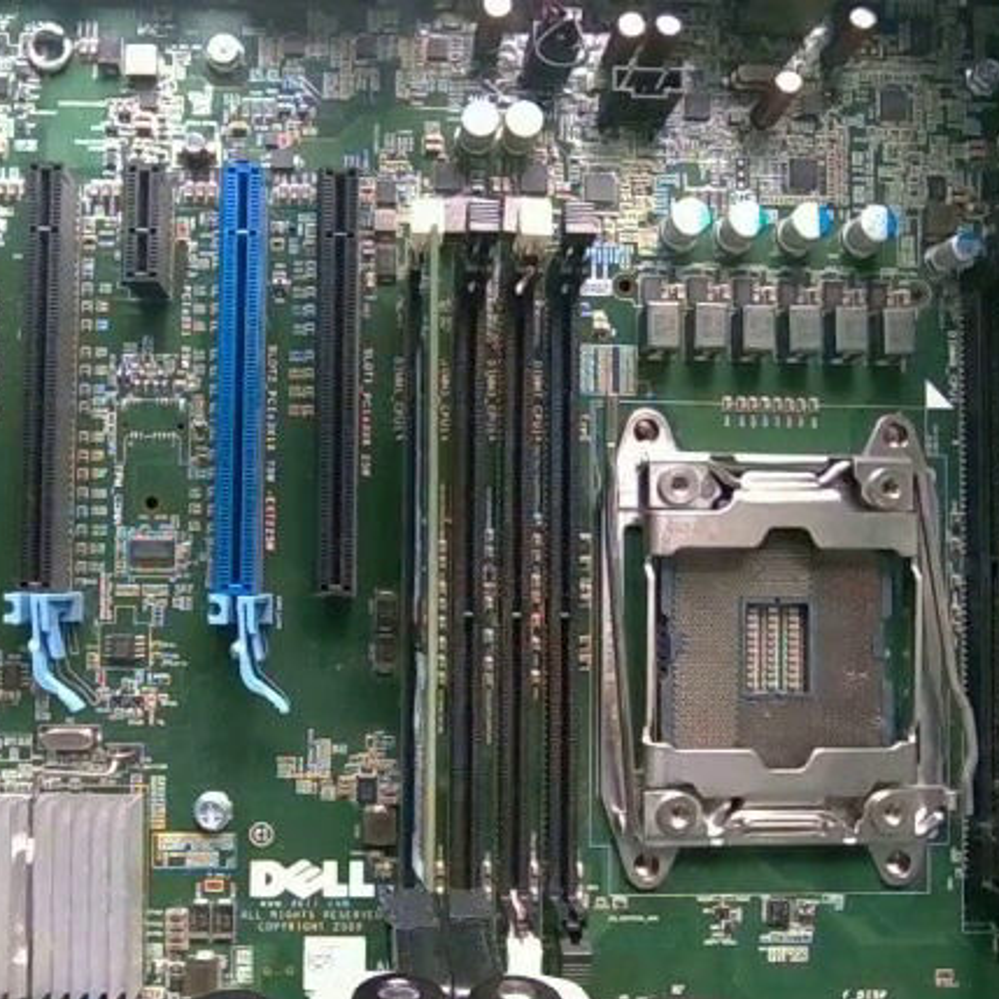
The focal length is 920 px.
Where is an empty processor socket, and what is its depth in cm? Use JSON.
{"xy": [778, 632], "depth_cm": 20.0}
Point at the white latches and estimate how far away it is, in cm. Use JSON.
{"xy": [529, 224], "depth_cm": 18.4}
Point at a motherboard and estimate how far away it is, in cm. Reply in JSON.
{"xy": [154, 501], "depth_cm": 19.8}
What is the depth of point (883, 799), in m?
0.196
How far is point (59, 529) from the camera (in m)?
0.193
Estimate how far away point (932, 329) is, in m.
0.205
